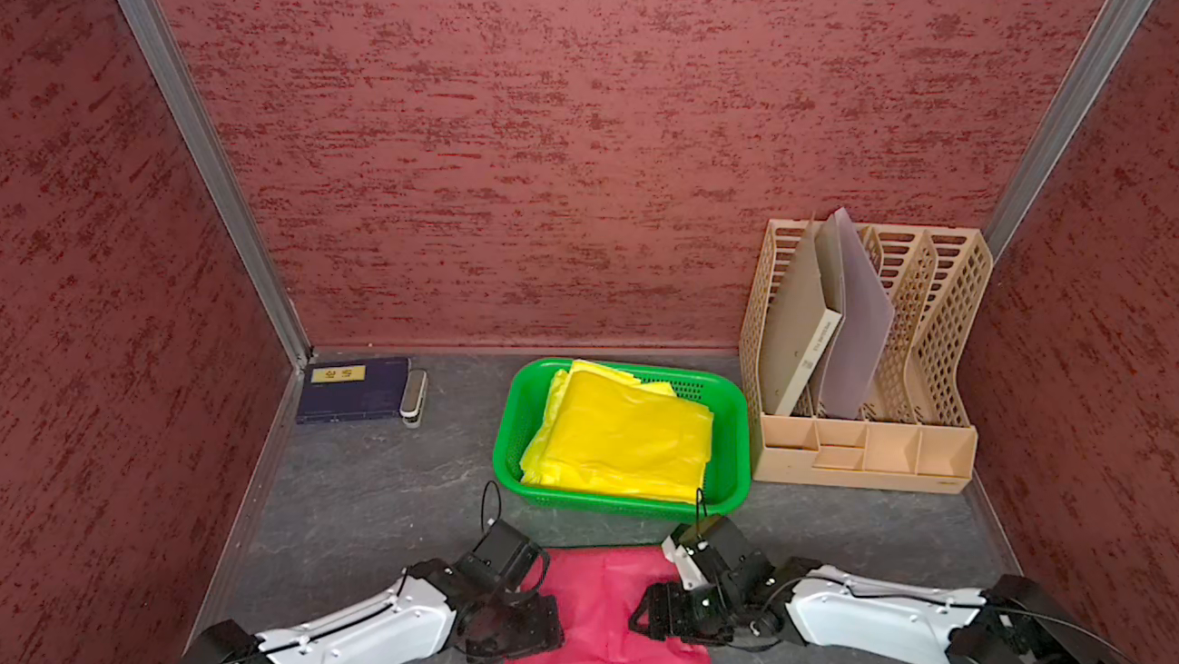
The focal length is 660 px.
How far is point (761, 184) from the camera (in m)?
0.996
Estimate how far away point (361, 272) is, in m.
1.134
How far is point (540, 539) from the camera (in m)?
0.988
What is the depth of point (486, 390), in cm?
117.9
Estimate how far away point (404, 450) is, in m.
1.088
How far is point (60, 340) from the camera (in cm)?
69.8
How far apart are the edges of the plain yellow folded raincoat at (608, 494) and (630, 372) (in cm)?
22.1
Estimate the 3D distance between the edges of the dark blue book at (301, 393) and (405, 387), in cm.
18.5
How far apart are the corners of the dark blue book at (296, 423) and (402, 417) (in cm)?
18.1
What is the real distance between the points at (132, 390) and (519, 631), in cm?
56.1
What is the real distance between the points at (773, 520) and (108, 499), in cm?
88.9
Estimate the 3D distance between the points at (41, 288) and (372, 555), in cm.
51.4
